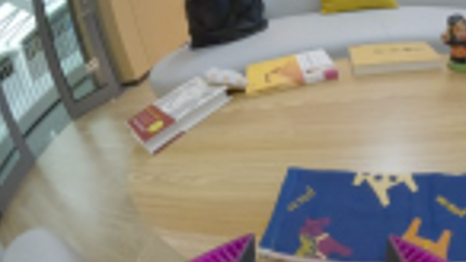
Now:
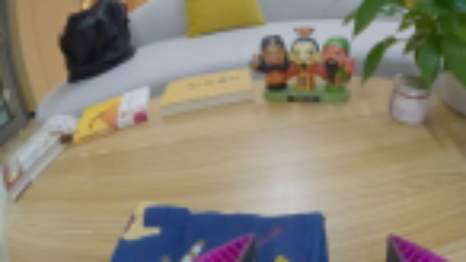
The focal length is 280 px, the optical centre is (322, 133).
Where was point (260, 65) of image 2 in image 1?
[450, 39]
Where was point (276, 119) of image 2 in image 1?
out of view
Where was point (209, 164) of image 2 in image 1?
[430, 117]
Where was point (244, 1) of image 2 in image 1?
out of view
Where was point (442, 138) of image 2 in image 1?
out of view
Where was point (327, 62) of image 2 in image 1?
out of view
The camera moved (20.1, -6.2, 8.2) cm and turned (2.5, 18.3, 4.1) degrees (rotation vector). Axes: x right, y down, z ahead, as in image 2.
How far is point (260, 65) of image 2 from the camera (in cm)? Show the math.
In image 1: (450, 39)
Lens distortion: too large to triangulate
Estimated depth ≈ 52.7 cm
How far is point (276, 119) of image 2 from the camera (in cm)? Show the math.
In image 1: out of view, so can't triangulate
Estimated depth ≈ 50.2 cm
